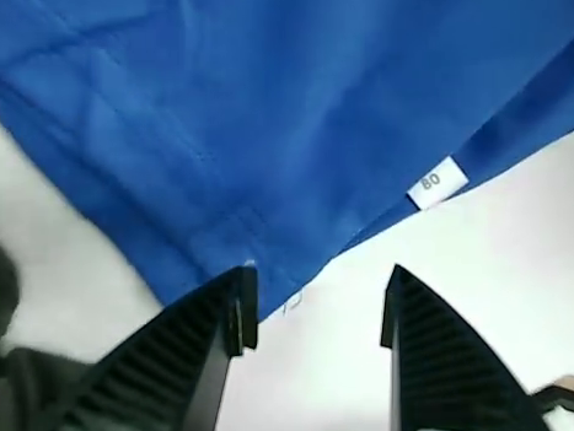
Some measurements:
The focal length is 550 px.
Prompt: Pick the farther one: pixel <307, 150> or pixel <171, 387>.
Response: pixel <307, 150>

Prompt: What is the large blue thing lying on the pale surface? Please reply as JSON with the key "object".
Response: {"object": "piece of fabric"}

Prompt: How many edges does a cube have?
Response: Twelve edges

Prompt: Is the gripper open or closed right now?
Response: The gripper is open, with a gap between its two fingers.

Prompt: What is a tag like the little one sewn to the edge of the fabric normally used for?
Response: It is normally used to show information such as the size of the item.

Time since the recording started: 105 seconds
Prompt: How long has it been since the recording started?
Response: 105 seconds

